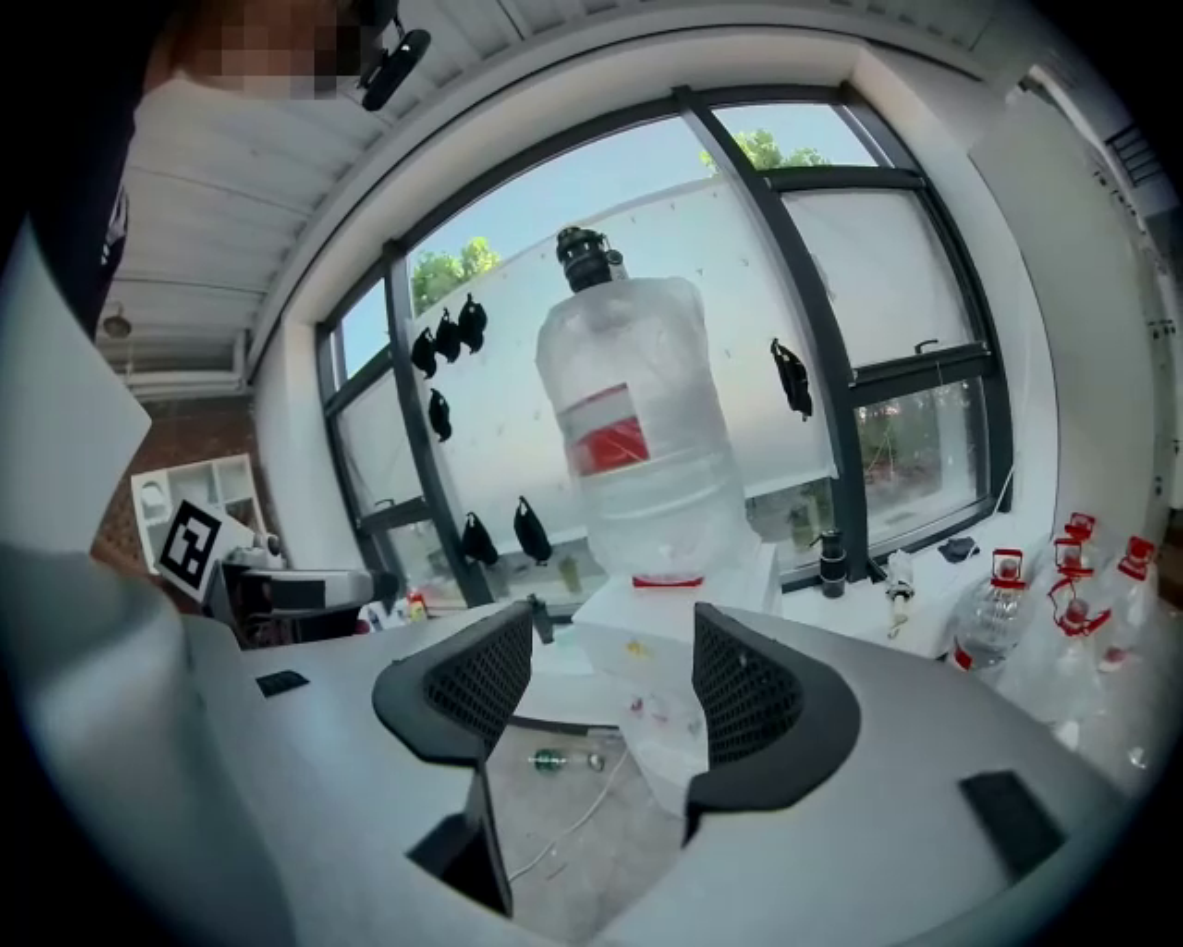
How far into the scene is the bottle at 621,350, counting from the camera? 33.2 cm.
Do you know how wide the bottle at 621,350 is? 22.2 cm.
